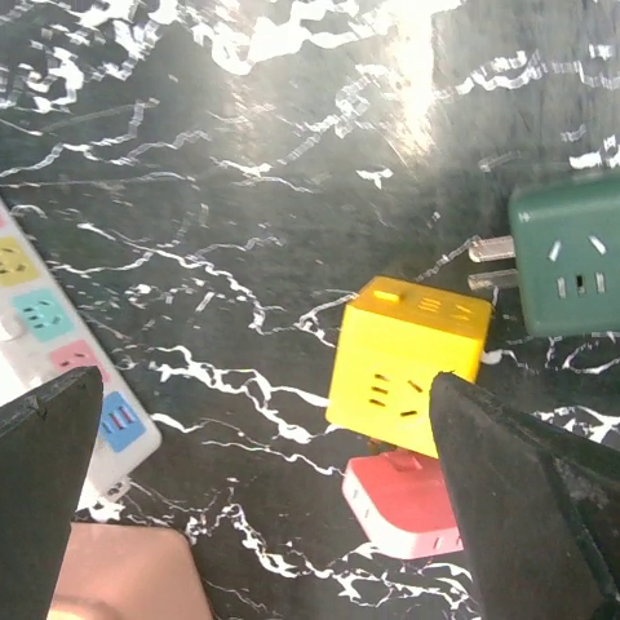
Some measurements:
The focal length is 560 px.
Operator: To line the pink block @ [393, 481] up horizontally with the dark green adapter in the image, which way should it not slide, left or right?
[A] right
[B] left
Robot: B
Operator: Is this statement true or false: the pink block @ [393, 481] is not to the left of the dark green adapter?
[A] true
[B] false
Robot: B
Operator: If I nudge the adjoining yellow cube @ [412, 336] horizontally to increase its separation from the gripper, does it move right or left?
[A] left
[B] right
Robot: B
